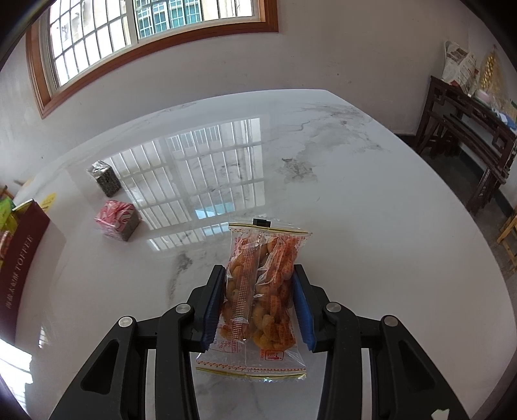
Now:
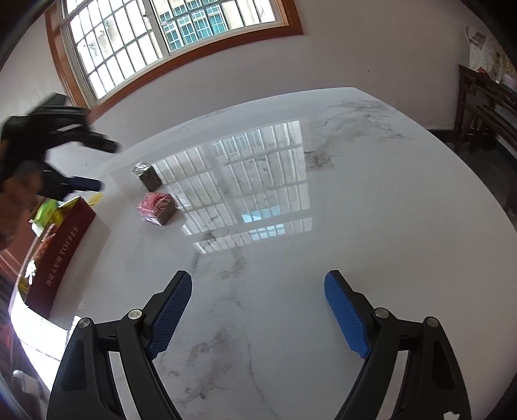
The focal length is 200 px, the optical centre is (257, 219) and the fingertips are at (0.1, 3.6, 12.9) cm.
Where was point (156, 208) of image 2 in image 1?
[117, 222]
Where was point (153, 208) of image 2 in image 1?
[114, 222]
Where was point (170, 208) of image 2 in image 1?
[133, 221]
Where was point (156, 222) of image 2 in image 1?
[117, 237]
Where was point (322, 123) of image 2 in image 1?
[298, 127]
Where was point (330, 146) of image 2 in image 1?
[309, 154]
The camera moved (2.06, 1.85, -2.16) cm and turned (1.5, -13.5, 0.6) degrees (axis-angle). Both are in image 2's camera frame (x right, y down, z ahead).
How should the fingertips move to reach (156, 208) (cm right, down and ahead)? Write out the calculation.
Match in image 1: (117, 222)
Lens distortion: too large to triangulate
Depth ~ 19.1 cm
Right of the camera ~ -10.7 cm
Down from the camera ~ -1.1 cm
Offset = (right, down, depth) - fingertips = (-10.7, -1.1, 19.1) - (0.1, 3.6, 12.9) = (-10.8, -4.7, 6.2) cm
Between the fingers? no
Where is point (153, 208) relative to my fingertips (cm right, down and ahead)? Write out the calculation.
Match in image 1: (114, 222)
Lens distortion: too large to triangulate
Depth ~ 19.0 cm
Right of the camera ~ -11.0 cm
Down from the camera ~ -1.1 cm
Offset = (right, down, depth) - fingertips = (-11.0, -1.1, 19.0) - (0.1, 3.6, 12.9) = (-11.1, -4.7, 6.1) cm
Between the fingers? no
